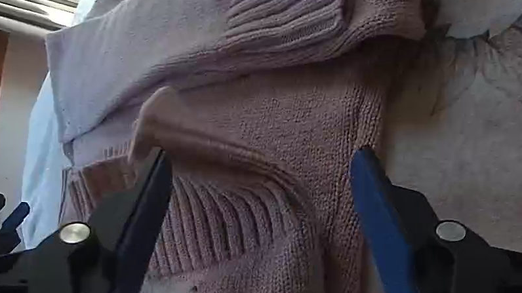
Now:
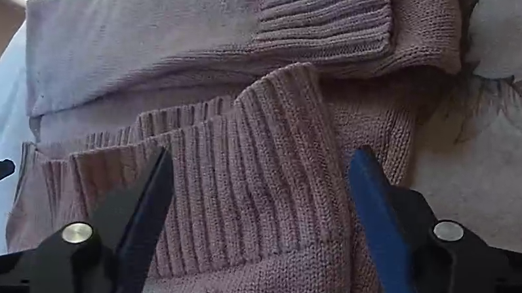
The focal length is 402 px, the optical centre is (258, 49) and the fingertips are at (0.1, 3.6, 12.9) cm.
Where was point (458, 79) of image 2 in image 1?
[424, 44]
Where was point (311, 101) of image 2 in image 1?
[280, 89]
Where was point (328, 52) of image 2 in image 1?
[288, 38]
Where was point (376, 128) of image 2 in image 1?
[343, 107]
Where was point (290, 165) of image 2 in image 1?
[263, 157]
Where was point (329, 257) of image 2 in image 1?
[291, 245]
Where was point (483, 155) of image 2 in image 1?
[462, 122]
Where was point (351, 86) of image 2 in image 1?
[316, 69]
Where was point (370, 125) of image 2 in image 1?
[337, 104]
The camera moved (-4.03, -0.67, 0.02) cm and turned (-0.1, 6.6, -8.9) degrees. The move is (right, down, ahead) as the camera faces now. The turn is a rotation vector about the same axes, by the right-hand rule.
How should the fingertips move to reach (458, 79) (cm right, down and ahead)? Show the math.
Same point in image 1: (424, 44)
Lens distortion: too large to triangulate
Depth ≈ 17.9 cm
Right of the camera ≈ 9.8 cm
Down from the camera ≈ 1.5 cm
Offset = (right, down, depth) - fingertips = (9.8, 1.5, 17.9) - (0.1, 3.6, 12.9) = (9.7, -2.1, 5.0) cm
Between the fingers? no
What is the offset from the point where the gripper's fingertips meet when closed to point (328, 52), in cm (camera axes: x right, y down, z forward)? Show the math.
Same point in image 1: (288, 38)
Lens distortion: small
Corrected for the turn = (288, 38) rotated by (0.1, -6.6, 8.9) degrees = (243, 39)
Parallax in x = 243 - 328 = -85 px
Pixels from centre = 243 - 258 = -15 px
Depth = (focal length * move right - pixels from centre * move ahead) / parallax = (402 * (-4.03) - (-15) * 0.02) / (-85) = (-1620.06 - (-0.3)) / (-85) = -1619.76 / (-85) = 19.1 cm
Right of the camera = (x - centre x) * depth / focal length = (328 - 258) * 19.1 / 402 = 3.3 cm
Down from the camera = (y - centre y) * depth / focal length = (52 - 49) * 19.1 / 402 = 0.1 cm
Offset = (right, down, depth) - fingertips = (3.3, 0.1, 19.1) - (0.1, 3.6, 12.9) = (3.2, -3.5, 6.2) cm
Between the fingers? no
